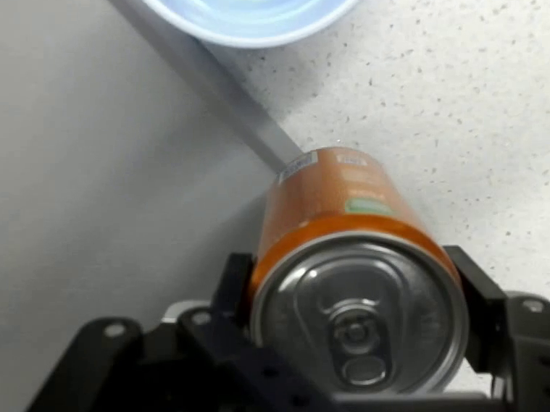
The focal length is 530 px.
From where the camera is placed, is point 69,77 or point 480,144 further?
point 480,144

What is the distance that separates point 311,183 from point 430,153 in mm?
147

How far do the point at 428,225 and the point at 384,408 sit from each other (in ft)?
0.775

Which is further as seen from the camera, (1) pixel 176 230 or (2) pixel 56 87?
(1) pixel 176 230

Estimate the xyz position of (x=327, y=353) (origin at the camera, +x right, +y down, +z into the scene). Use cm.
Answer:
(1.4, 4.1, 14.5)

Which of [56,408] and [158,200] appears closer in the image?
[56,408]

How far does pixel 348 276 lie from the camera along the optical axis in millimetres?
141

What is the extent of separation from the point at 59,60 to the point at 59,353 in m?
0.182

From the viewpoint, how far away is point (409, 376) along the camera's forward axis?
147 mm

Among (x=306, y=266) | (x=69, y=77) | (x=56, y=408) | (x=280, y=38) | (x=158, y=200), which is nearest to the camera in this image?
(x=56, y=408)

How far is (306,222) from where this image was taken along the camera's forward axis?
14.4 centimetres

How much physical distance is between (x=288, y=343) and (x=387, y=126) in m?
0.180

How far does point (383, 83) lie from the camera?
288mm

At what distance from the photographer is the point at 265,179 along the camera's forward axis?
0.983 feet

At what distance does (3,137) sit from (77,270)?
87 mm

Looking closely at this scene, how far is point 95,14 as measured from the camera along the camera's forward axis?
10.53 inches

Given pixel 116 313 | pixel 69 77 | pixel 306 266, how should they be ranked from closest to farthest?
pixel 306 266
pixel 69 77
pixel 116 313

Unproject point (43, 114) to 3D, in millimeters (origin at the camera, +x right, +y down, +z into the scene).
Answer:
(-126, -50, 282)

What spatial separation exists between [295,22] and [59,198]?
0.188 meters

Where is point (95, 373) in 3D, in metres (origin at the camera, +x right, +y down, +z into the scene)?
(-0.034, 0.032, 0.098)

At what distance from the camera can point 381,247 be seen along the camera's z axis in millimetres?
140

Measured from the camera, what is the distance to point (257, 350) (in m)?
0.099

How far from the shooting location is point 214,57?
10.61 inches
